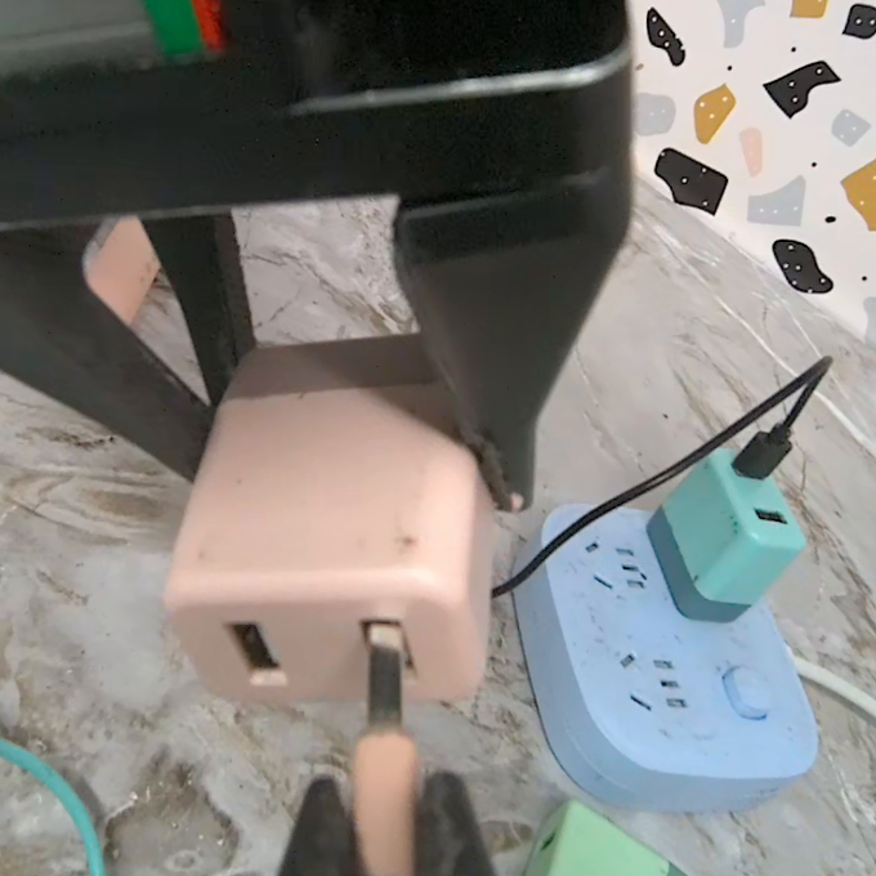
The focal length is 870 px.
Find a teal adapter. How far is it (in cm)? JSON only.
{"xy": [728, 541], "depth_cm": 29.4}
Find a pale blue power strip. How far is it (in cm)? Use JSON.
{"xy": [667, 697], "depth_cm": 28.7}
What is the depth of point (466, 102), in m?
0.067
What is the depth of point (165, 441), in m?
0.121
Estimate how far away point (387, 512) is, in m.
0.109
